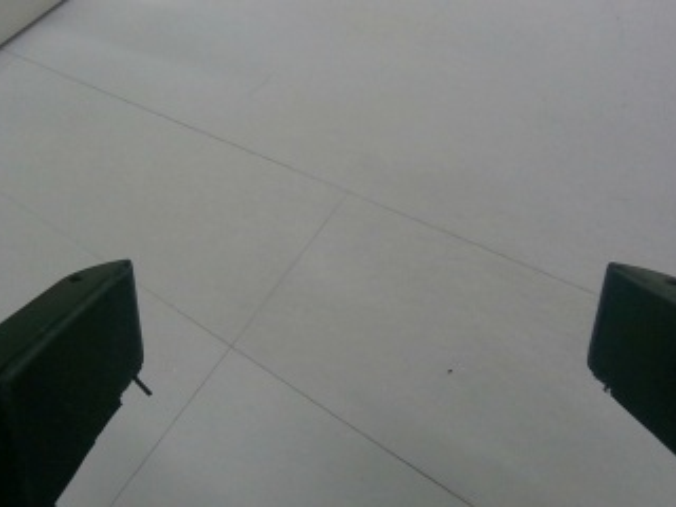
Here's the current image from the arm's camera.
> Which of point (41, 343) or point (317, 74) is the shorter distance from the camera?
point (41, 343)
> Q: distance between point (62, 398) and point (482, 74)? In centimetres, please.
26.0
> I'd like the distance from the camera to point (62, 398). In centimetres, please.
6.5
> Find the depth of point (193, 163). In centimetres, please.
25.6
